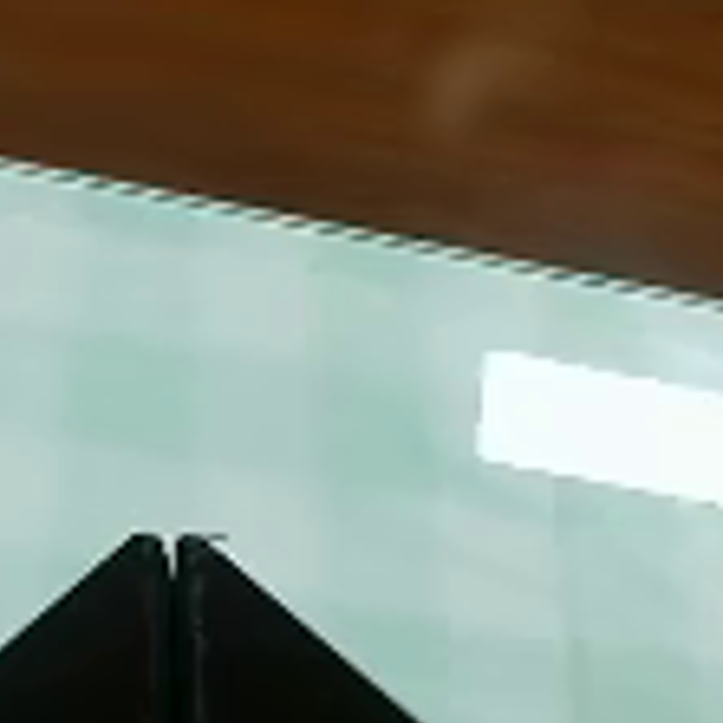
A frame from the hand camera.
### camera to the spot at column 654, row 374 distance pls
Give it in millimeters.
About 533 mm from the camera.

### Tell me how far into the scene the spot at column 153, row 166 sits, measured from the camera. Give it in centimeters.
It's 52.4 cm away.

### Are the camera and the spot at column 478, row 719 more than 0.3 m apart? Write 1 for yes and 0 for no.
1

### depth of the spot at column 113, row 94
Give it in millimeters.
I'd estimate 538 mm.

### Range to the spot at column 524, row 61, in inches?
About 24.1 in.

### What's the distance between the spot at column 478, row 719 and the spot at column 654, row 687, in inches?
roughly 2.2 in

